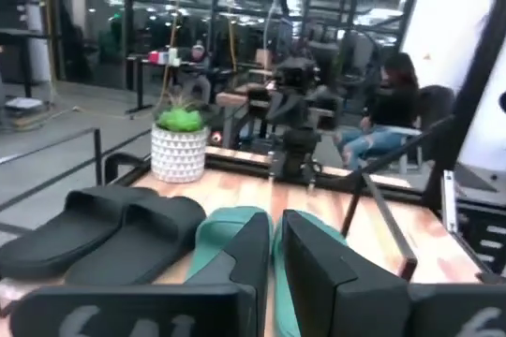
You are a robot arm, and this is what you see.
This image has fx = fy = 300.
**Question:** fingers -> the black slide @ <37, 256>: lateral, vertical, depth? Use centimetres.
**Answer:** 23.9 to the left, then 14.6 down, then 18.1 forward

